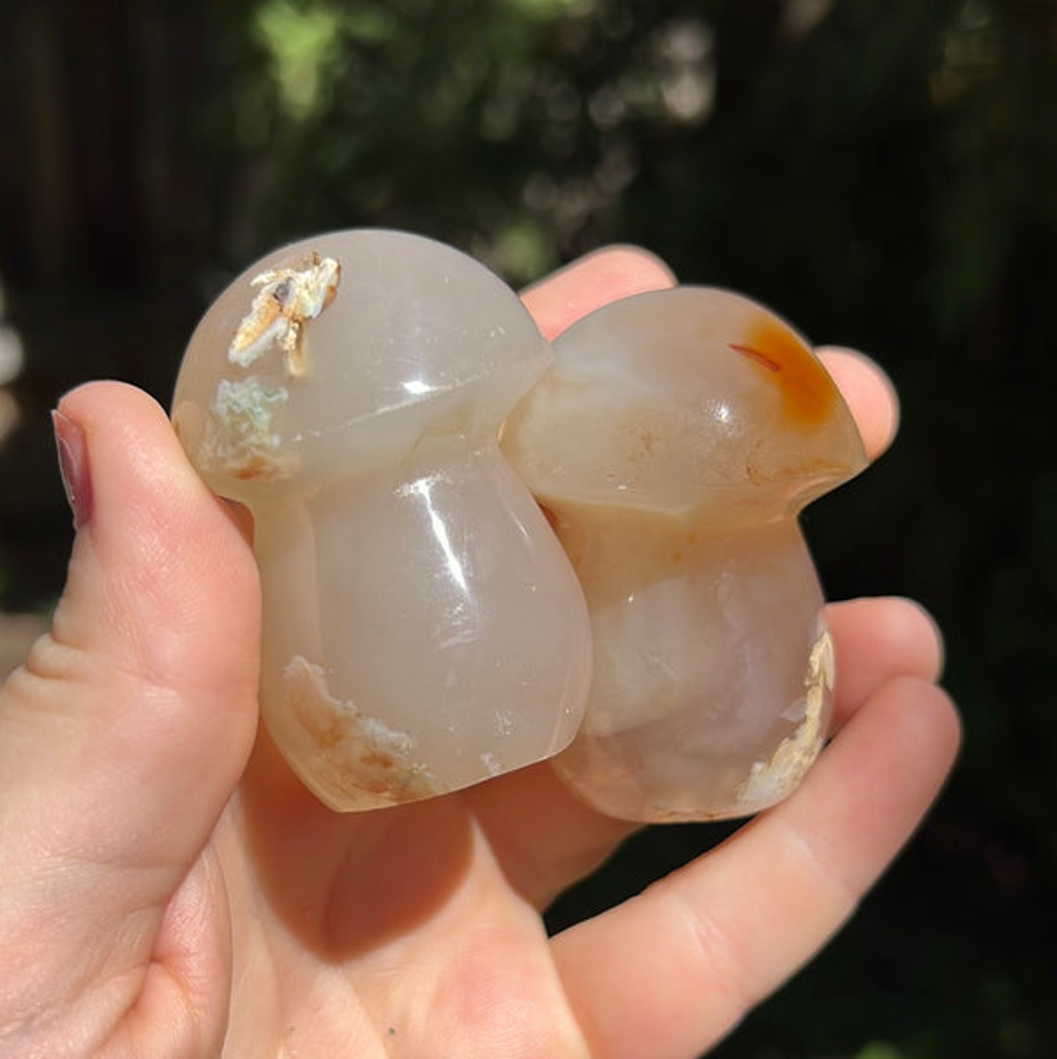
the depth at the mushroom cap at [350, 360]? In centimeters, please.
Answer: It's roughly 20.5 cm from the lens.
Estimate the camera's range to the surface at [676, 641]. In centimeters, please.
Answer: Close to 22.8 cm.
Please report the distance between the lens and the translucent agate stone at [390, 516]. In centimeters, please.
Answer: Looks like 20.8 cm.
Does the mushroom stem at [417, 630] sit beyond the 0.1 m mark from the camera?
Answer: Yep.
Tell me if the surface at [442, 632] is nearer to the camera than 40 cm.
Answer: Yep.
